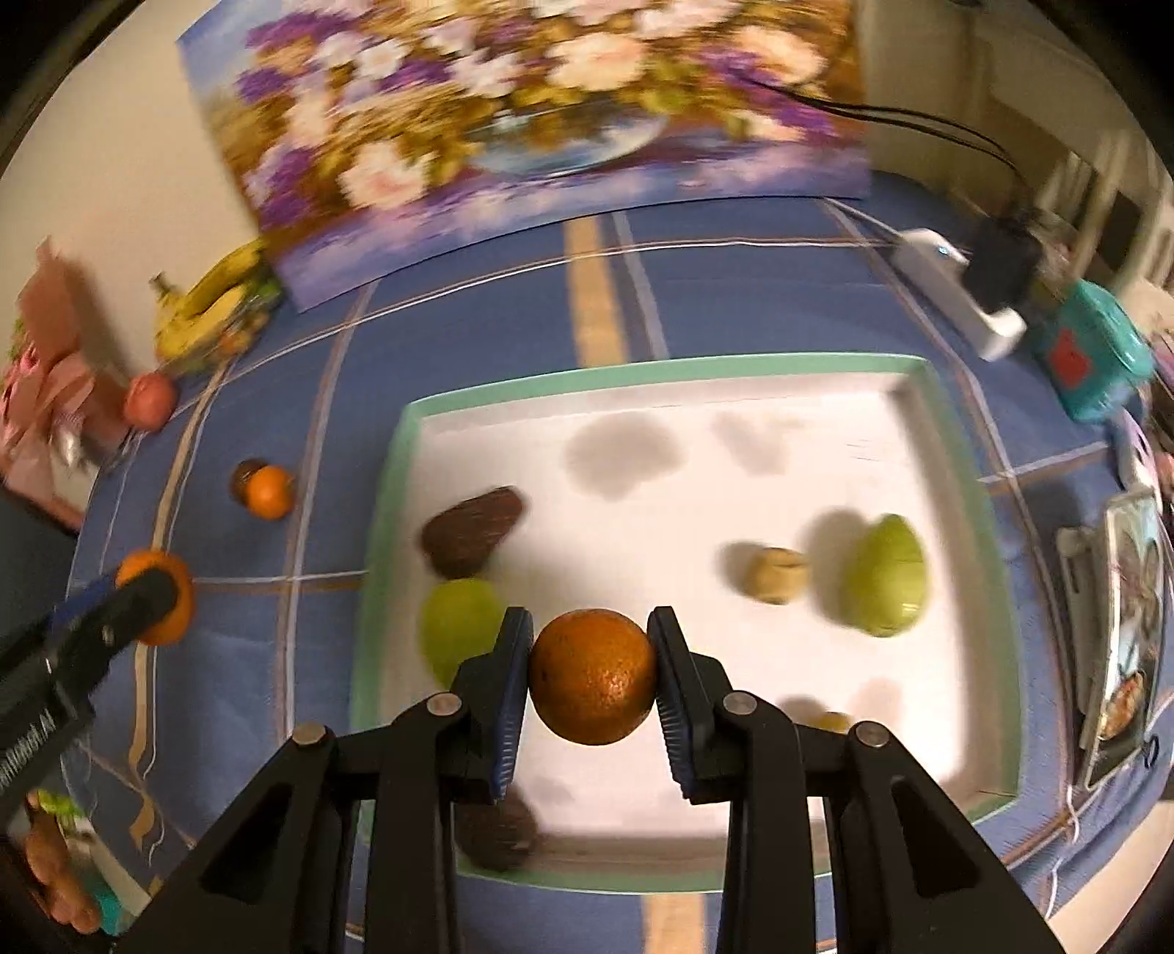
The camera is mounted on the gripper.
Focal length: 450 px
[INFO] width of the dark brown fruit at (458,541) in scene: 27 mm
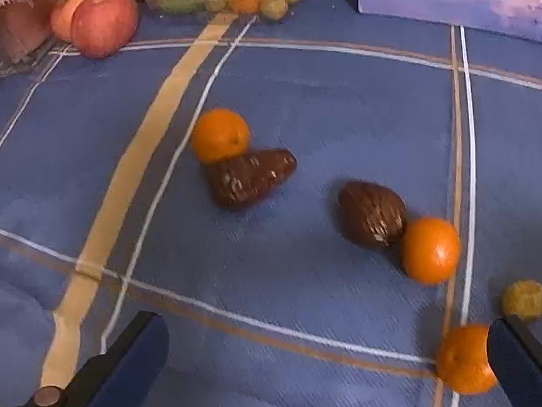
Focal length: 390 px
[INFO] width of the dark wrinkled fruit at (243,180) in scene: 29 mm
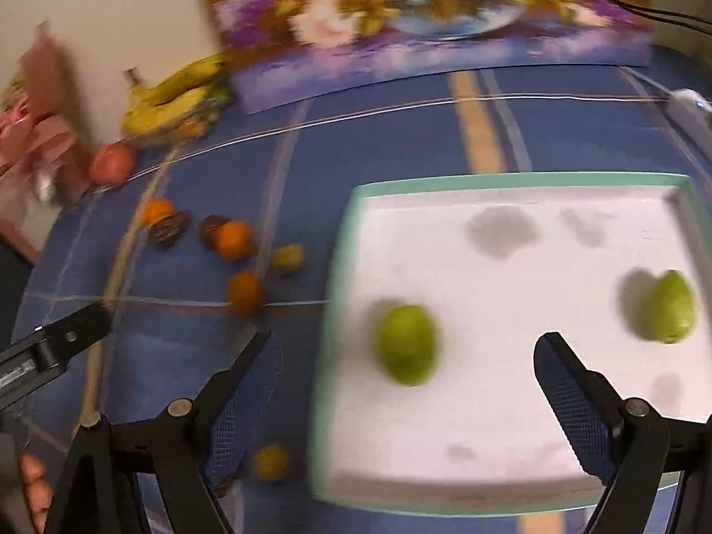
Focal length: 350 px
[INFO] width of the oval green fruit at (405,338) in scene: 35 mm
